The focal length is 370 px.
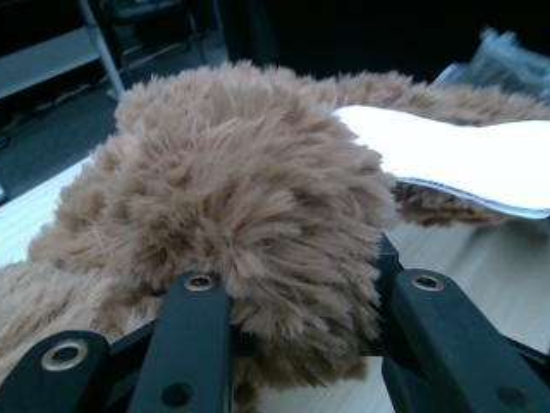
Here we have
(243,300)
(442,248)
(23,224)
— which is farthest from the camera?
(23,224)

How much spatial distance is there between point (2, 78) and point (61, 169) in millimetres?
559

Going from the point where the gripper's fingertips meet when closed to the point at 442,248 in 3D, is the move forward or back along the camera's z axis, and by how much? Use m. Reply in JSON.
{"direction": "forward", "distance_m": 0.183}

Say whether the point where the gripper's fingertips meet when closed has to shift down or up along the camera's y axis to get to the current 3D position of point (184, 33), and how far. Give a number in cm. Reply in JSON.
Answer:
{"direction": "up", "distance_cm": 110.6}

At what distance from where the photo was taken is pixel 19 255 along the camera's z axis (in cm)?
33.3

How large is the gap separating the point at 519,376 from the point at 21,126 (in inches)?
96.09

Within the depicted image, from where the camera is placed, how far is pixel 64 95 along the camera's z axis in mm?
2140

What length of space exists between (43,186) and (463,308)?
45.4 centimetres

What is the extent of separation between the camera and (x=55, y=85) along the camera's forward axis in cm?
209.9

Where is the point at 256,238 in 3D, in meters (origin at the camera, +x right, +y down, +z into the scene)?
(-0.004, 0.006, 0.076)

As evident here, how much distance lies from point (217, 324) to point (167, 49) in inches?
102.60

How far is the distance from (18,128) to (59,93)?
12.66 inches

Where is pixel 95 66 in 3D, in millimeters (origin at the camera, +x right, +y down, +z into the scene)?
(-1082, -843, 2175)

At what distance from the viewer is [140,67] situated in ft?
7.59

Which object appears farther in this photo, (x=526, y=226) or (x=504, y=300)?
(x=526, y=226)

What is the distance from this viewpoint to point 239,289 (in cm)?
7.3

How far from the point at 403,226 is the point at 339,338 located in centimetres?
25.6

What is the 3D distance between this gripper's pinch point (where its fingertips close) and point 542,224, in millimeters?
284

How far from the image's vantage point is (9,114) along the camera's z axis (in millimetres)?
2001

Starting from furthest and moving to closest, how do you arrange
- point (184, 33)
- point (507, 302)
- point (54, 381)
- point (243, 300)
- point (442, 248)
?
point (184, 33), point (442, 248), point (507, 302), point (243, 300), point (54, 381)

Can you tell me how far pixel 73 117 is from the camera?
1971 millimetres

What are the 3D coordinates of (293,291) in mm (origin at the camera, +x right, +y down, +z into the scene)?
(4, 17, 75)

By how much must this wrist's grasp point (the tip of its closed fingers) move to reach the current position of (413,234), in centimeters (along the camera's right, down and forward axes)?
(10.7, 1.7, 19.6)

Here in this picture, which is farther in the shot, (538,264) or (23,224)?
(23,224)

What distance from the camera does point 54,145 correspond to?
1777 millimetres

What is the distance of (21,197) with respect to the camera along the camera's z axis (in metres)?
0.40

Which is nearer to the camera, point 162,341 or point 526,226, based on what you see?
point 162,341
